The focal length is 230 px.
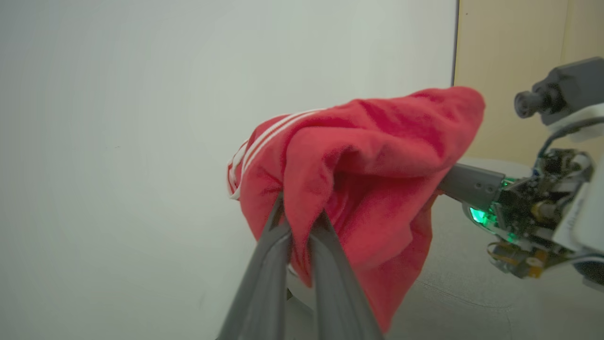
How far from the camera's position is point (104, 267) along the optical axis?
0.436m

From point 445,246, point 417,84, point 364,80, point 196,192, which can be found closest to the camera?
point 445,246

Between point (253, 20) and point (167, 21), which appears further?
point (253, 20)

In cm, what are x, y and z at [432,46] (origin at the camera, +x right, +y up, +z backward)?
(70.7, 63.6, -122.9)

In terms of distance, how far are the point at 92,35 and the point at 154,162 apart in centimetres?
24.1

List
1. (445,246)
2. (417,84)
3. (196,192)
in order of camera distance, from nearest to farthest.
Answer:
(445,246) < (196,192) < (417,84)

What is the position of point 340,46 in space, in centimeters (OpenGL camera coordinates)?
(13.1, 39.0, -76.0)

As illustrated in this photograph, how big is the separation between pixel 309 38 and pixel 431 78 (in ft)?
2.955

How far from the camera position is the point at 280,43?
0.613 meters

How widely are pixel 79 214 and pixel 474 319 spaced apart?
0.685 metres

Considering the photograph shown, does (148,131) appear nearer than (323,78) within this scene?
Yes

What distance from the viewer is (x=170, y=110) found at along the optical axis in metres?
0.473

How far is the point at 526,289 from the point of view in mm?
371

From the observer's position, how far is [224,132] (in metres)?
0.555

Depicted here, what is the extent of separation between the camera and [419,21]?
1095 millimetres

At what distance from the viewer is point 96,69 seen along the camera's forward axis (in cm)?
38.6

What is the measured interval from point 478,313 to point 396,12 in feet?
3.487

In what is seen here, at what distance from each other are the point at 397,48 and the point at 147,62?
3.132ft

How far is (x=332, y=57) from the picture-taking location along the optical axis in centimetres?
74.5

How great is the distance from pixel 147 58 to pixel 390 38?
895 millimetres

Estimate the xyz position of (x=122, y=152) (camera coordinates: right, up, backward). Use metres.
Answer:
(-0.335, 0.024, -0.431)

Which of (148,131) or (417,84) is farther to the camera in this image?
(417,84)

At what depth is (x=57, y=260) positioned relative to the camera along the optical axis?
38.7 centimetres
